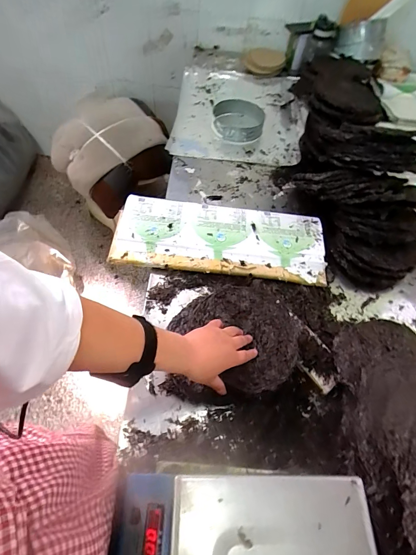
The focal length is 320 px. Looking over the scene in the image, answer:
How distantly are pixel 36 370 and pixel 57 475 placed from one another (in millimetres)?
167

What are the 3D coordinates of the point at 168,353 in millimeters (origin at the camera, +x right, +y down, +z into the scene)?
(-51, 99, 414)

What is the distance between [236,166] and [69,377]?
98.2 cm

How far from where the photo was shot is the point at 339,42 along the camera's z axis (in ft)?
3.701

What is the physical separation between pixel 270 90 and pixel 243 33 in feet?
1.023

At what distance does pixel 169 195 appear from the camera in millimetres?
890

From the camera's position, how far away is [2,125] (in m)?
1.680

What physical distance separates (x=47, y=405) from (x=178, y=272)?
84.4 cm

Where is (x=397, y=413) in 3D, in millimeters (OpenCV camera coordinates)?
(261, 188, 439)

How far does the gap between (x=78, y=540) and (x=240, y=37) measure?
1.670 metres

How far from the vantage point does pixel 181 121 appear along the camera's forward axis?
1129 mm

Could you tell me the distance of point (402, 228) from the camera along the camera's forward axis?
72.6cm

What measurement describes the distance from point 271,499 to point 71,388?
3.426 feet

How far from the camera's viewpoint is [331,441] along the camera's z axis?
0.572 m

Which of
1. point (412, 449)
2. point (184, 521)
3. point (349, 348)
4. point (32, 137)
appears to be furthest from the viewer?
point (32, 137)

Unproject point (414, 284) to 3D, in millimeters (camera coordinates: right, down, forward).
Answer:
(506, 17, 777)

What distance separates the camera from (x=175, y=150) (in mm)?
993

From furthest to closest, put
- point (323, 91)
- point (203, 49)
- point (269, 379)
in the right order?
point (203, 49) > point (323, 91) > point (269, 379)

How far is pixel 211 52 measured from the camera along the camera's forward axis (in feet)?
4.482

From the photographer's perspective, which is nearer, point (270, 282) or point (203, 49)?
point (270, 282)

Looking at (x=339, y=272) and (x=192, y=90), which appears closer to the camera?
(x=339, y=272)

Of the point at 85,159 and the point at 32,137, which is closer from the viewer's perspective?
the point at 85,159

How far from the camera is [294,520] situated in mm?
359
